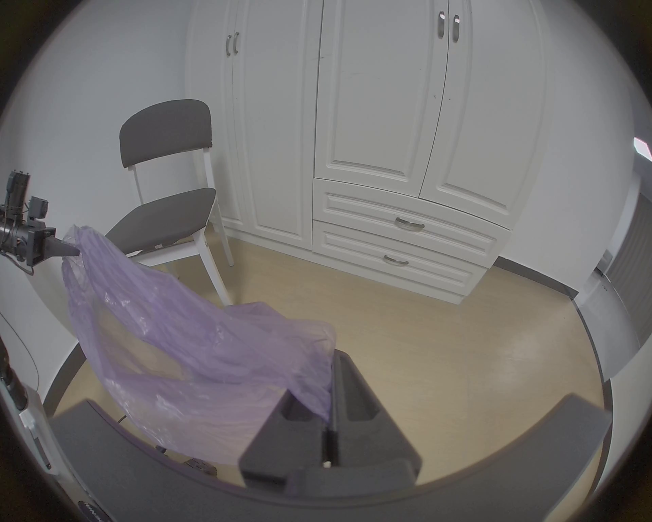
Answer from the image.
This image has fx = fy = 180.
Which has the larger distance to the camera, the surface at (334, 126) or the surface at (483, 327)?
The surface at (483, 327).

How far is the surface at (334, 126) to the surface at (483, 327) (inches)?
42.5 inches.

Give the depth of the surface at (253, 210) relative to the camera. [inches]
34.3 inches.

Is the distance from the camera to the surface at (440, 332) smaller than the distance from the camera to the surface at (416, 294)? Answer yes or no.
Yes.

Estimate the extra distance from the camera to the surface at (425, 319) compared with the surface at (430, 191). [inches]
6.4 inches.

